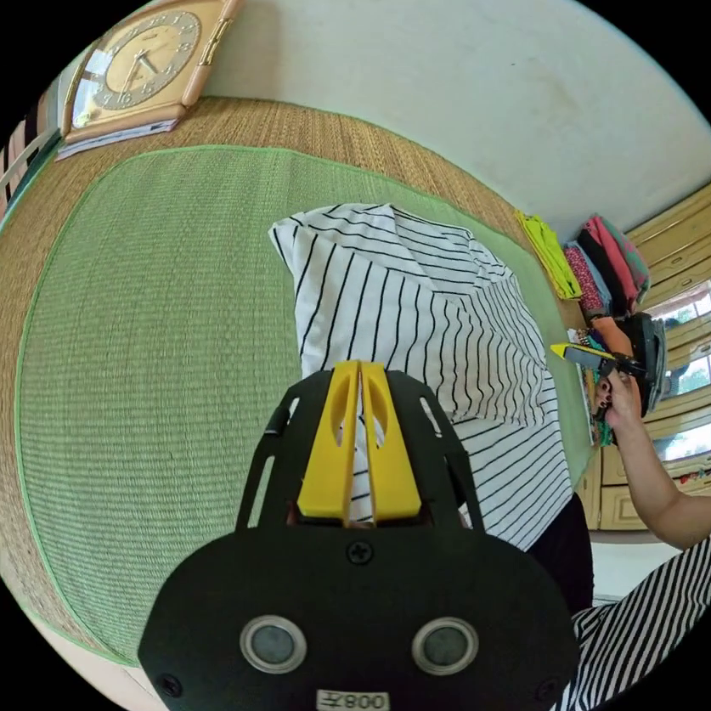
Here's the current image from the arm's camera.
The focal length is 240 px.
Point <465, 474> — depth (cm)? 6.7
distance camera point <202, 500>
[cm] 13.0
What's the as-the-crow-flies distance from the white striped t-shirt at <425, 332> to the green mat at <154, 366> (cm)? 25.6
